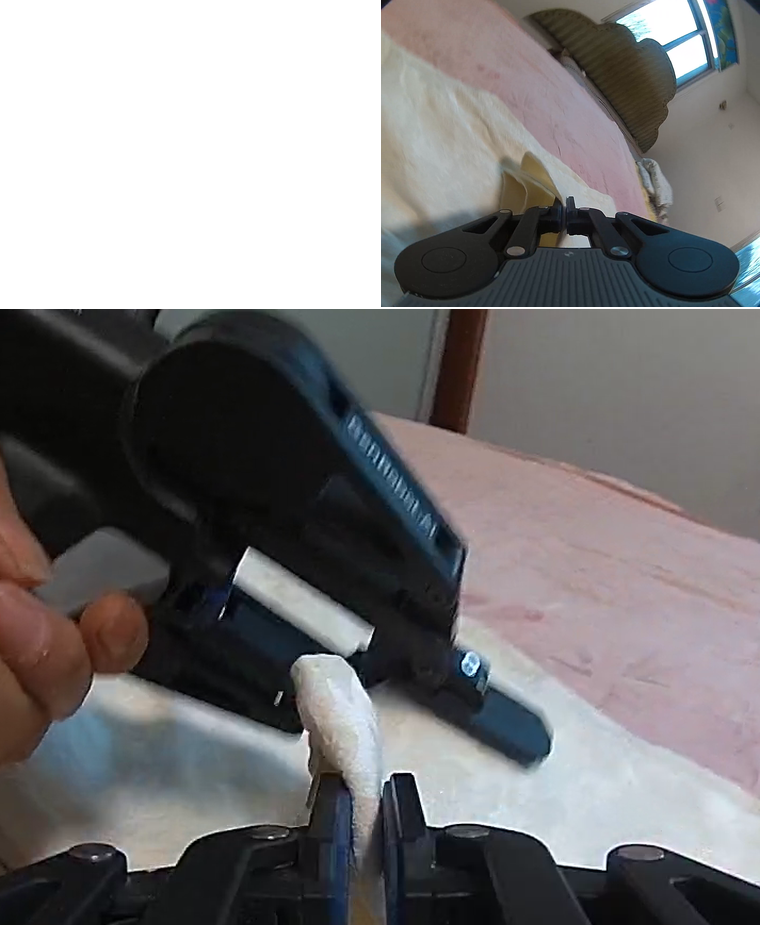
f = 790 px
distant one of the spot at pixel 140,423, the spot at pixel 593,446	The spot at pixel 593,446
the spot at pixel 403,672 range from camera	0.224 metres
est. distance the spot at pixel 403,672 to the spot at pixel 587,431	1.510 metres
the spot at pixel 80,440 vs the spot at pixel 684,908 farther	The spot at pixel 80,440
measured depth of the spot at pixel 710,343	1.396 metres
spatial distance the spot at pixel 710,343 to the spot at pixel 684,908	1.561 metres
